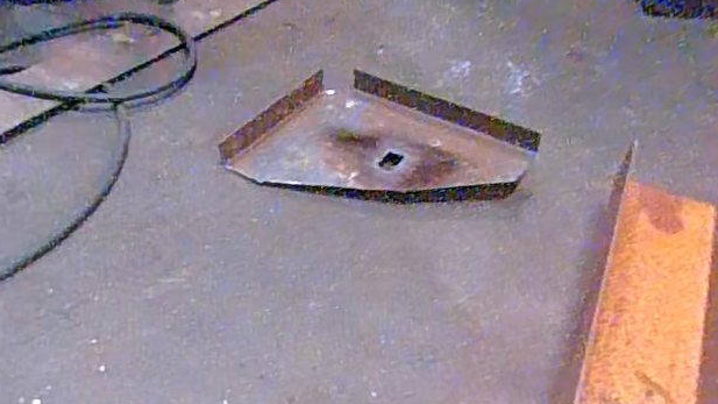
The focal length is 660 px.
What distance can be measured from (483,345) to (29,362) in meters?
0.45

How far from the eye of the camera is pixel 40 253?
2.393 feet

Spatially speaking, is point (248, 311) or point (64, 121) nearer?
point (248, 311)

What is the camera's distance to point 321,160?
848 millimetres

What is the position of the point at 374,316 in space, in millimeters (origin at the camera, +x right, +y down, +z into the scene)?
(16, 124, 714)

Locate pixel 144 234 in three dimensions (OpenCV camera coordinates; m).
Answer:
(-0.248, 0.038, 0.758)

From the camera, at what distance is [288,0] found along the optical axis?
3.710 feet

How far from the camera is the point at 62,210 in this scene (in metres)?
0.78

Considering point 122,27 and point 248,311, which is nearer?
point 248,311

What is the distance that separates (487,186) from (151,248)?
0.41 m

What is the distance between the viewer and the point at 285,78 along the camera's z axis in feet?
3.47

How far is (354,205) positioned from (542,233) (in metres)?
0.23

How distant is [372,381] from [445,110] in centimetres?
40.0

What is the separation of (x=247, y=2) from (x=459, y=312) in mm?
673

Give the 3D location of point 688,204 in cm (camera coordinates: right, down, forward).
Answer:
(38.7, 0.3, 78.3)

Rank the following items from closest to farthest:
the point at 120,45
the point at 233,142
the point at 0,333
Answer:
the point at 0,333 → the point at 233,142 → the point at 120,45

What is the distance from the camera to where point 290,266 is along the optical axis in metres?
0.75

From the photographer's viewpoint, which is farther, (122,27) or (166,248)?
(122,27)

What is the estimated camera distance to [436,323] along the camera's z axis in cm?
70.9

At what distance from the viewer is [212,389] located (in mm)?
629

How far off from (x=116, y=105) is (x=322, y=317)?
44.0 centimetres

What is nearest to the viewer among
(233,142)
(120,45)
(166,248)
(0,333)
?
(0,333)

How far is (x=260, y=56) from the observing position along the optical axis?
1073 millimetres
